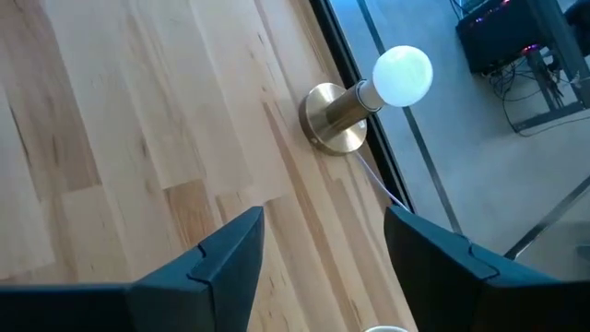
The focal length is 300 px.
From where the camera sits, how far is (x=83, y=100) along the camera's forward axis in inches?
10.51

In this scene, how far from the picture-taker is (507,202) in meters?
2.19

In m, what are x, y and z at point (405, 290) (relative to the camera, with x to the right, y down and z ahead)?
(0.031, 0.038, 0.090)

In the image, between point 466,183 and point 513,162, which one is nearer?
point 466,183

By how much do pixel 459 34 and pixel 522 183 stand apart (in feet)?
4.33

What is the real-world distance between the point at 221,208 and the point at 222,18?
232 millimetres

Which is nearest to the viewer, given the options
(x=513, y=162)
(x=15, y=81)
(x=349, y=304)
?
(x=15, y=81)

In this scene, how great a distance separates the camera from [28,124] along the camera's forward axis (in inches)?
9.57

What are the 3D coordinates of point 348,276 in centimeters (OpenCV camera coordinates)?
(5.5, 13.1, 35.5)

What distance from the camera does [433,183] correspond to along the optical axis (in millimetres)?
1839

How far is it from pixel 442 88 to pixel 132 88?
225.7 cm

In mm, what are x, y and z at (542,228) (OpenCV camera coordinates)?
(1913, 493, 2346)

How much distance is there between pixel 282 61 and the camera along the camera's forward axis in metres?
0.39

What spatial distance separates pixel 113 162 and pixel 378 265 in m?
0.32

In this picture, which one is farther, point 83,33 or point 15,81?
point 83,33

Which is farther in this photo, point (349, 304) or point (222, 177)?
point (349, 304)

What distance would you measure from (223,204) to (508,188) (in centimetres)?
255.2

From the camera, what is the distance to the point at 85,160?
0.26 meters

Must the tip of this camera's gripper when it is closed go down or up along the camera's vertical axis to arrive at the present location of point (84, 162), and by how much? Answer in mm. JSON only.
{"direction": "up", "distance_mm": 21}

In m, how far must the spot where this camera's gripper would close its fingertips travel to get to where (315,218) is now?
0.25

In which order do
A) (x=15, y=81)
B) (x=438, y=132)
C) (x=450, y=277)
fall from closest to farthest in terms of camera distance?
(x=450, y=277) < (x=15, y=81) < (x=438, y=132)

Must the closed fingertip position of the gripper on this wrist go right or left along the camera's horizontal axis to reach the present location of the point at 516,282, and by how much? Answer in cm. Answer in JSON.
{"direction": "right", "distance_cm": 3.0}

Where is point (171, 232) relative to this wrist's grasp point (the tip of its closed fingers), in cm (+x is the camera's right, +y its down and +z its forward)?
(-13.1, 4.3, 16.5)

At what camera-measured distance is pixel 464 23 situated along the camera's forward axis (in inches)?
95.59

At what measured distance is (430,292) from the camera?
2.99 inches

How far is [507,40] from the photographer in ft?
7.20

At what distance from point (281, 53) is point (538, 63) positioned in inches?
110.86
